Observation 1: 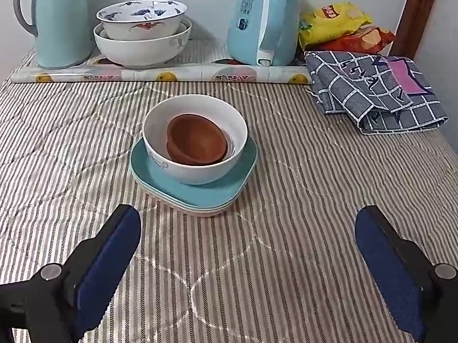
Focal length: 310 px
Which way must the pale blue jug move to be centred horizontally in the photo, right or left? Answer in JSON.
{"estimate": "right"}

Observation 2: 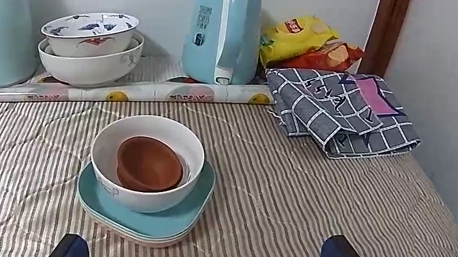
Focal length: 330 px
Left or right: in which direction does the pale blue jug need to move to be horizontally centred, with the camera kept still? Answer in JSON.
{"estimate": "right"}

